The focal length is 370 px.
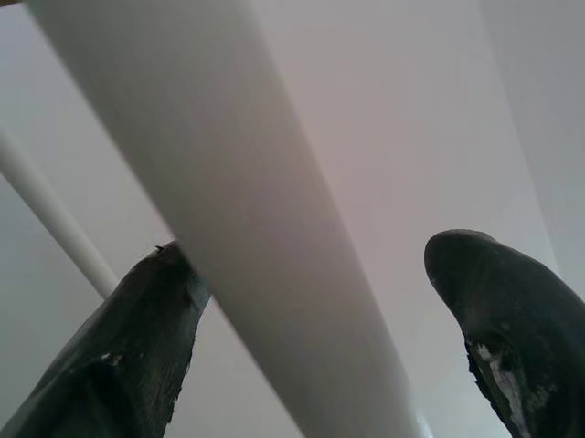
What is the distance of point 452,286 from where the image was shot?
0.087 meters

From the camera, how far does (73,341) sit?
0.063 meters

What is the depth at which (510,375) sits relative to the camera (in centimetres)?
6.4

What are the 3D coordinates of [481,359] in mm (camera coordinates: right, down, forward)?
(38, 29, 73)

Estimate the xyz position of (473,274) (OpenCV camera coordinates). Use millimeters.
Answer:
(39, 13, 79)

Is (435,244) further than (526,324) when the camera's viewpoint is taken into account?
Yes

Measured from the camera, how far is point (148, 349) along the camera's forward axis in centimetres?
6.5

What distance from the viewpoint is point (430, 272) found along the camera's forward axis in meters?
0.098

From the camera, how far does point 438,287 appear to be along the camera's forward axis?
0.312 feet

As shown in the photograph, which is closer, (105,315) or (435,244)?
(105,315)

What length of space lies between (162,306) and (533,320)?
66 millimetres

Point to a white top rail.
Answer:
(228, 200)

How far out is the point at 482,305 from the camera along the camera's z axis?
0.241ft

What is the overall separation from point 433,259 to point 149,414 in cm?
7.4

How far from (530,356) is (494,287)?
0.048 ft

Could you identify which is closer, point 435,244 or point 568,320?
point 568,320

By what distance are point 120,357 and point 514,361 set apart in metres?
0.066

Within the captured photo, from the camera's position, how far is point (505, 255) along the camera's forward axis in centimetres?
7.5
